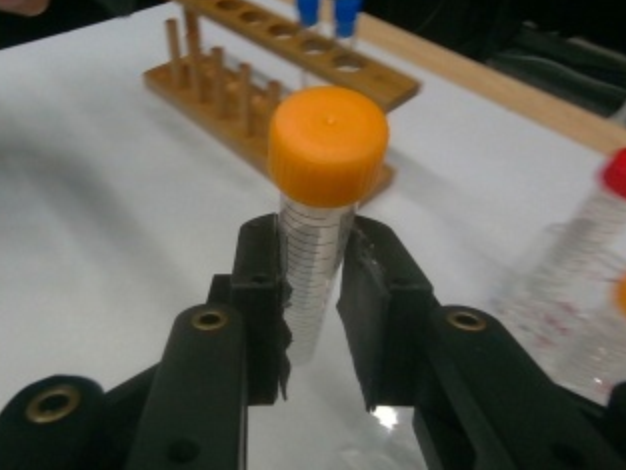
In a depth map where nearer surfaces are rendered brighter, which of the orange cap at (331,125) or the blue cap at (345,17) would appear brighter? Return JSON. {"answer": "the orange cap"}
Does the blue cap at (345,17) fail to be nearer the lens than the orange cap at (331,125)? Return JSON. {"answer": "yes"}
